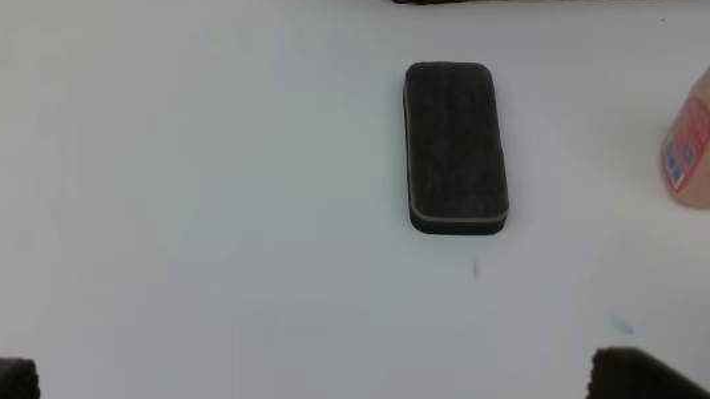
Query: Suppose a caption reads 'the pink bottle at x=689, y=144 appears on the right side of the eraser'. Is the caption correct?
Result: Yes
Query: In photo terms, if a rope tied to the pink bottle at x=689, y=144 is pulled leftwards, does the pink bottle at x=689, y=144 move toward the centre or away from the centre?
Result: Toward the centre
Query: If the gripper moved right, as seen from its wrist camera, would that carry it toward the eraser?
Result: Yes
